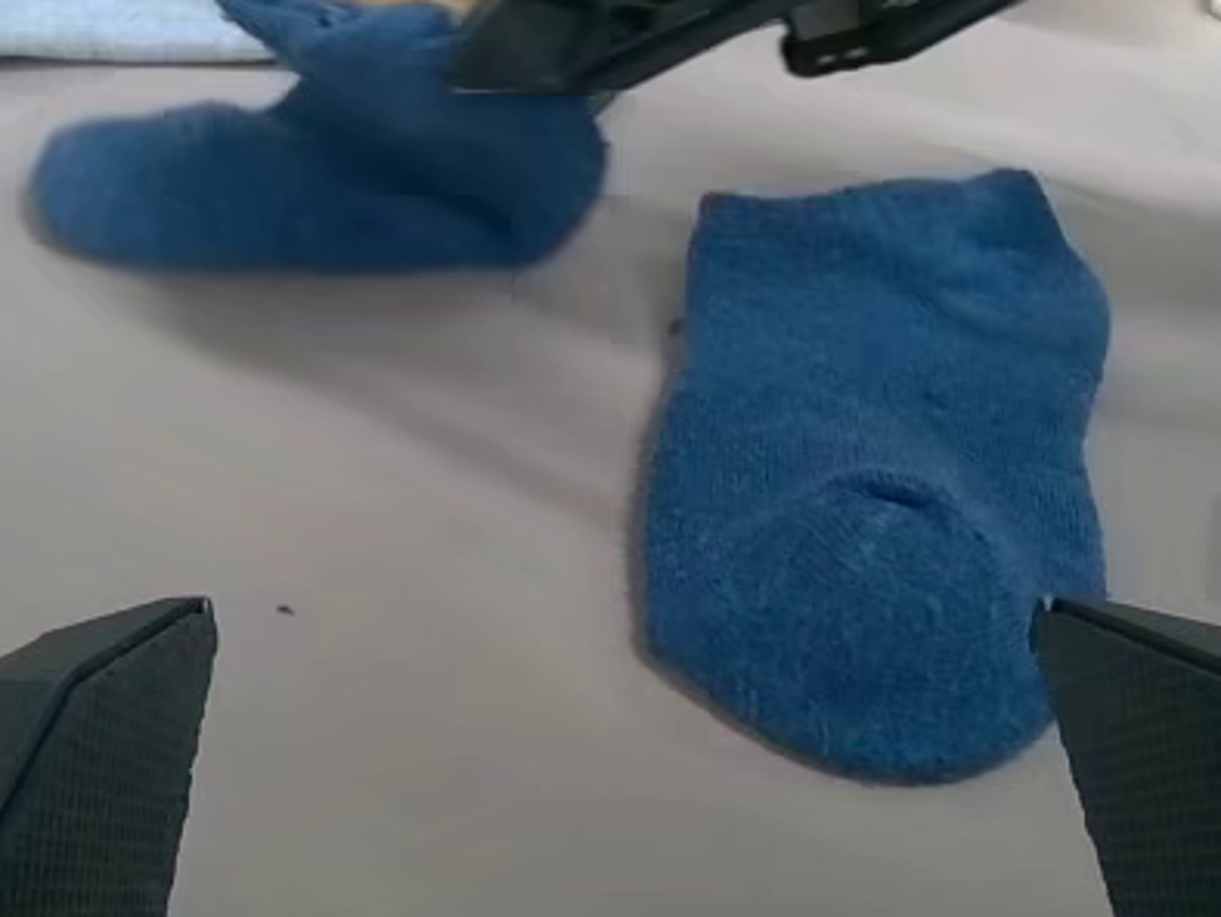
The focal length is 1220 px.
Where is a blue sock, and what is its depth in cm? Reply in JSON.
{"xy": [872, 503], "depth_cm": 17.7}
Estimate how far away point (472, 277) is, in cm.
24.9
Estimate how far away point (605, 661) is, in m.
0.17
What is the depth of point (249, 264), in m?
0.25
